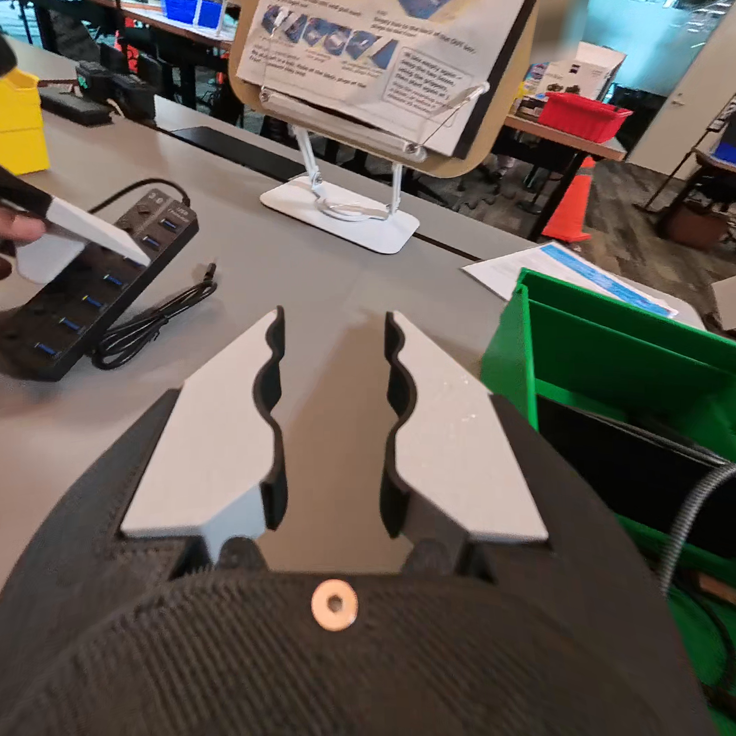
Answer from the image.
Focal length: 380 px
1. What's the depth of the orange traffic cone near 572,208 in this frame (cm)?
275.5 centimetres
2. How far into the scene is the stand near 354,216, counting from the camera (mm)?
555 millimetres
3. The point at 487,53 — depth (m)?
0.376 metres
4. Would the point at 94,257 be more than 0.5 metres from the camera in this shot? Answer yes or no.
no
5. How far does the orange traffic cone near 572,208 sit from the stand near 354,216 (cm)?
280.3 centimetres
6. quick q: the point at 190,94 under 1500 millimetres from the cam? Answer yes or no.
no
